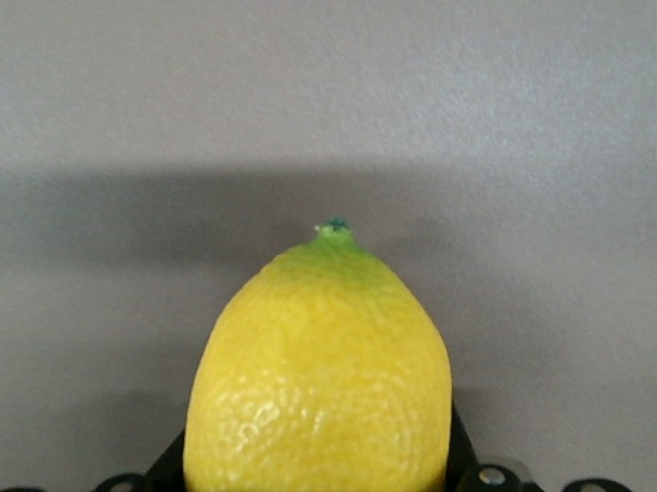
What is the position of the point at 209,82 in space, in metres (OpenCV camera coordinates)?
(-0.035, -0.048, 0.159)

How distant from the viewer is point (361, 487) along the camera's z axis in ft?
0.324

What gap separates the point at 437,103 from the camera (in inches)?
6.05

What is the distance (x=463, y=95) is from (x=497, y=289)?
0.058 metres

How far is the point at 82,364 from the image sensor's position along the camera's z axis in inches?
6.86

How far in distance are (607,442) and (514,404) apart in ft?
0.105

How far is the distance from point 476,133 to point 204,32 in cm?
8.4

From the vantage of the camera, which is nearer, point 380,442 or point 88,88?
point 380,442

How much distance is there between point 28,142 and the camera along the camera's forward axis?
16.6 cm

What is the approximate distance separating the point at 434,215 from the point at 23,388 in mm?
140

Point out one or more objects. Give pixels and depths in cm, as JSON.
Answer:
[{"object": "lemon", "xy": [320, 409], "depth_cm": 10.0}]

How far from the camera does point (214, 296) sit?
0.168 m

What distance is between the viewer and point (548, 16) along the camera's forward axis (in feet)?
0.484

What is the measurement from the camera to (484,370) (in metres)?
0.164

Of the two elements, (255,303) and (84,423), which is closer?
(255,303)

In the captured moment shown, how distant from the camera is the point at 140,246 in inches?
6.59

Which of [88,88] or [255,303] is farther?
[88,88]

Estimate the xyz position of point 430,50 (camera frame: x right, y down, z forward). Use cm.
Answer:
(2.9, -5.6, 15.2)
